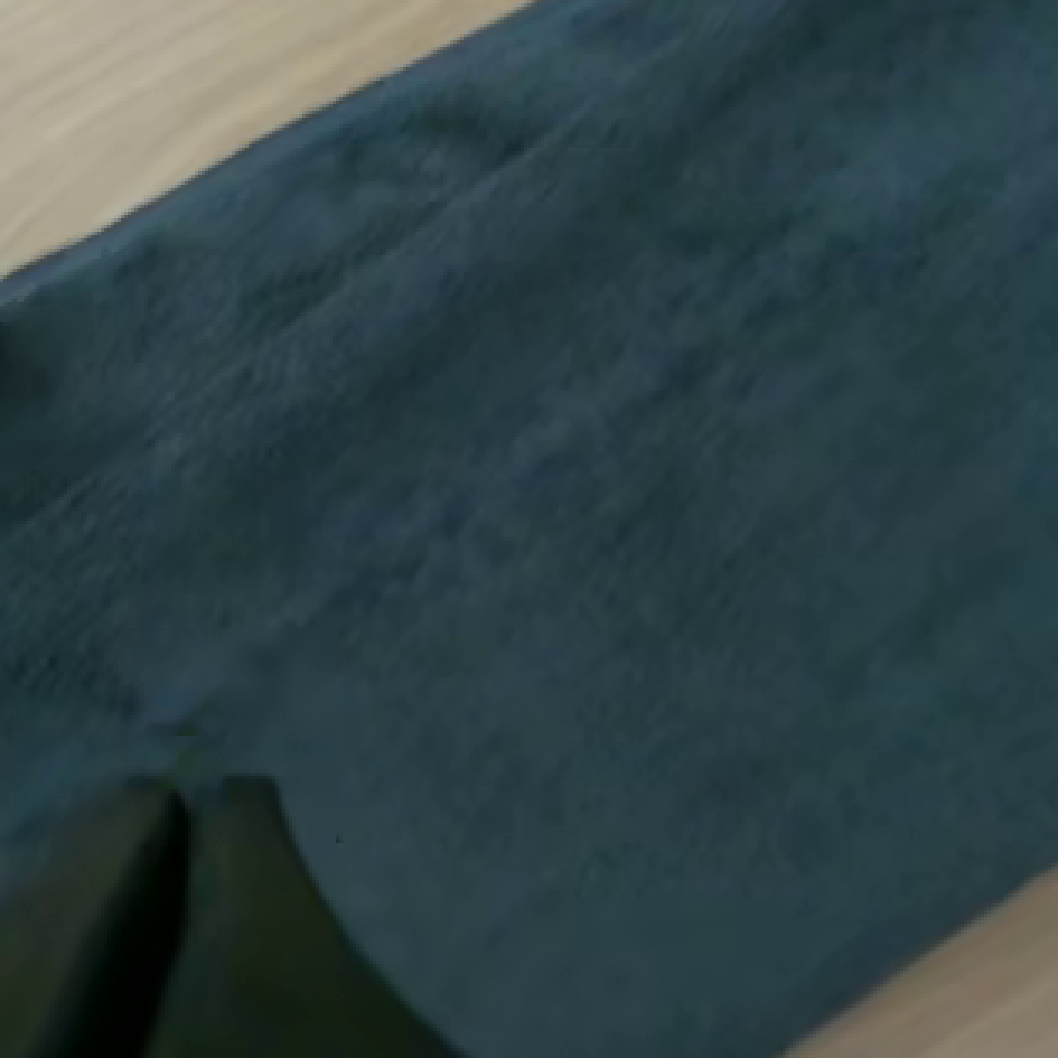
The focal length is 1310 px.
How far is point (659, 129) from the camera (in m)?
0.323
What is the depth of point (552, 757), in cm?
28.5
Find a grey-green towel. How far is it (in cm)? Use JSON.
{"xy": [733, 451], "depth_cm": 30.2}
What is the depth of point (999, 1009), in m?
0.265
